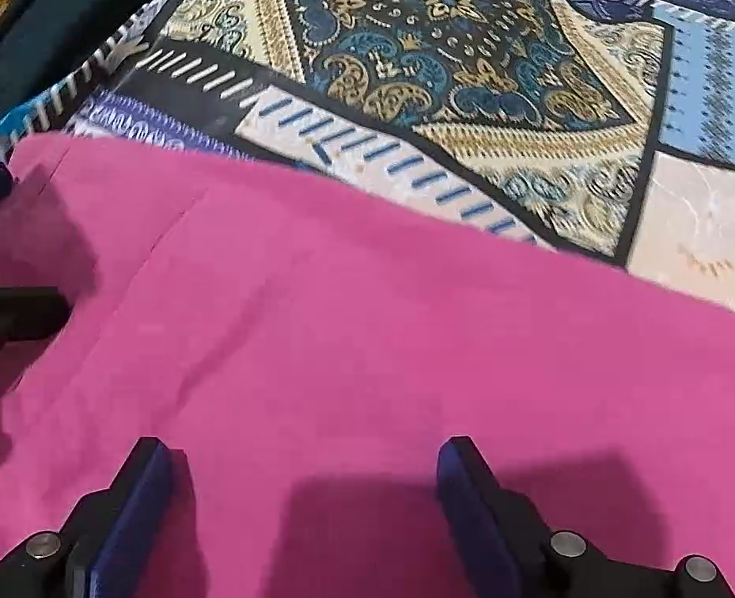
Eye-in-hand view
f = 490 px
- Which of point (71, 10) and point (384, 478) is at the greater distance from the camera? Tell me briefly.
- Point (71, 10), by depth.
- Now determine: point (83, 481) or point (567, 178), which is farther from the camera? Tell me briefly.
- Point (567, 178) is more distant.
- Point (159, 479) closer than 6.3 inches to the lens? Reply YES or NO.
- YES.
